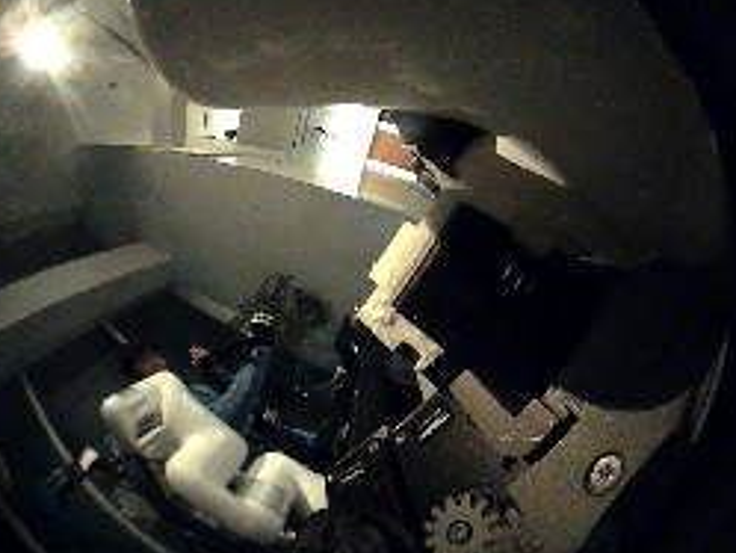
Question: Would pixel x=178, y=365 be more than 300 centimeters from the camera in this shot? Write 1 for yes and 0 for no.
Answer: 0

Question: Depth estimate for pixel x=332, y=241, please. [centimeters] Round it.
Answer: 210 centimeters.

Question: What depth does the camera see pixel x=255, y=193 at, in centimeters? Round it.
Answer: 196 centimeters.

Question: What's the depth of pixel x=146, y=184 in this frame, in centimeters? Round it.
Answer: 198 centimeters.

